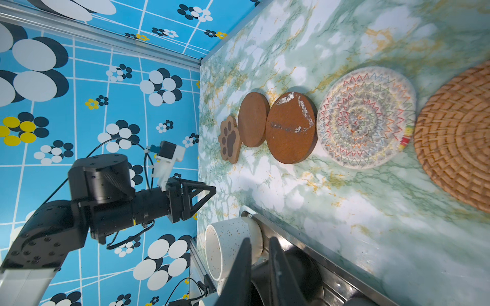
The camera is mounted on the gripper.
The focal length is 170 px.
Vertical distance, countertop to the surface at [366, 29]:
0.000 m
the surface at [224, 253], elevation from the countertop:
0.091 m
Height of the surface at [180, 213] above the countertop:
0.139 m
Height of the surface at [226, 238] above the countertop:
0.082 m
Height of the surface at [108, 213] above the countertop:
0.249 m
